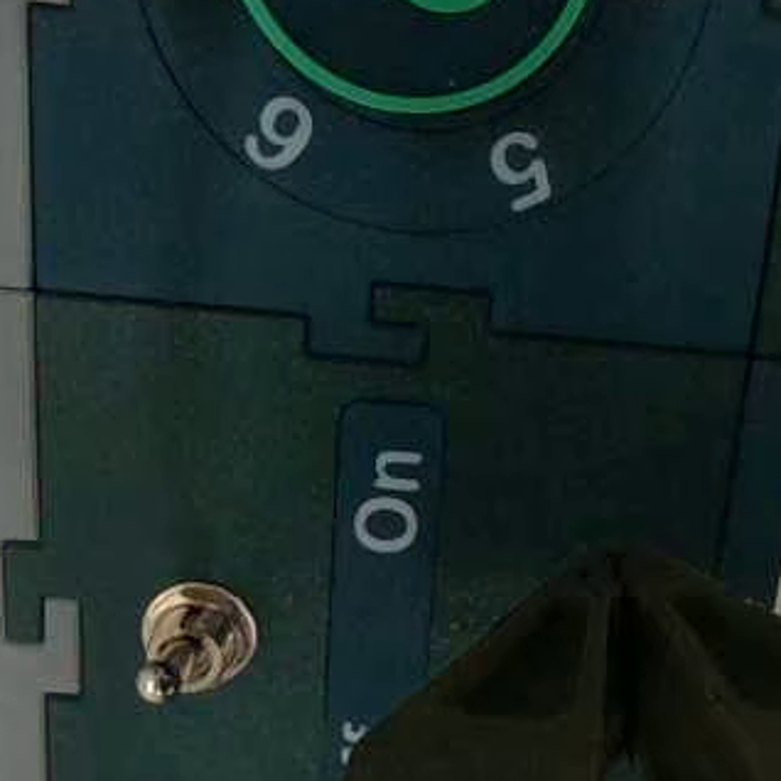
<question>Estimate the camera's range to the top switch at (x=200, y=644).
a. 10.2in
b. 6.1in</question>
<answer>b.</answer>
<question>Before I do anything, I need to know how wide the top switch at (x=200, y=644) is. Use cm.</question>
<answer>1.7cm</answer>
